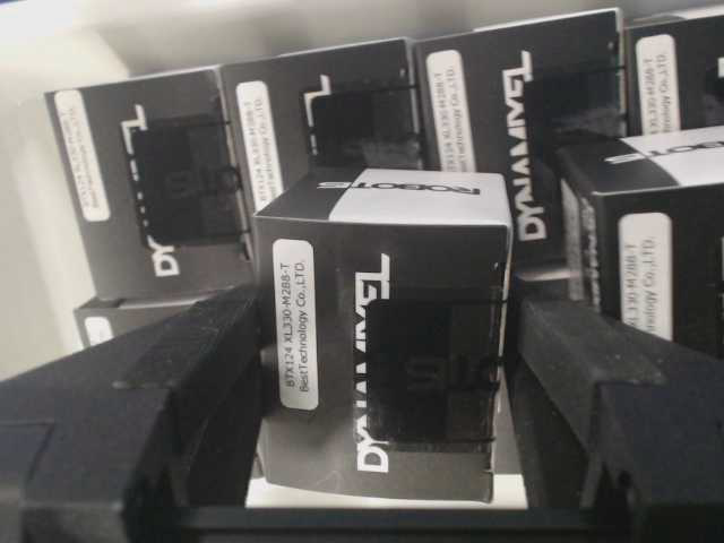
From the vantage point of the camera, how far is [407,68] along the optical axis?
0.176 meters

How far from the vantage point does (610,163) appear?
149mm

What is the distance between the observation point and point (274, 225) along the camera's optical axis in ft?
0.448

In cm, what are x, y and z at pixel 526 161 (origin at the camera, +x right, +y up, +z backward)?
(4.1, 2.9, -17.9)

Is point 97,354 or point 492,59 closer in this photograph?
point 97,354

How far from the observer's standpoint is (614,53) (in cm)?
17.0

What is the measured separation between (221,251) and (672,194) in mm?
115

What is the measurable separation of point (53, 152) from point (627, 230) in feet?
0.628

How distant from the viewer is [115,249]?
0.655 ft

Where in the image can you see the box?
[385, 341]

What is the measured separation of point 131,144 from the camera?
0.189m

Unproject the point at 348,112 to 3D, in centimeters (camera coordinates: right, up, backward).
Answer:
(-0.2, 4.2, -18.0)

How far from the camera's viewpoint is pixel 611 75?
0.171 metres

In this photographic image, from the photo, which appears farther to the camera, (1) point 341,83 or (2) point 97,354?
(1) point 341,83

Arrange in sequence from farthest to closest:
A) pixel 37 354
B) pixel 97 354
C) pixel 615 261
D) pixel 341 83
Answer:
1. pixel 37 354
2. pixel 341 83
3. pixel 615 261
4. pixel 97 354

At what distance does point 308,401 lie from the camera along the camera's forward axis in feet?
0.483

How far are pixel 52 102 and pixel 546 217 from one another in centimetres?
12.9
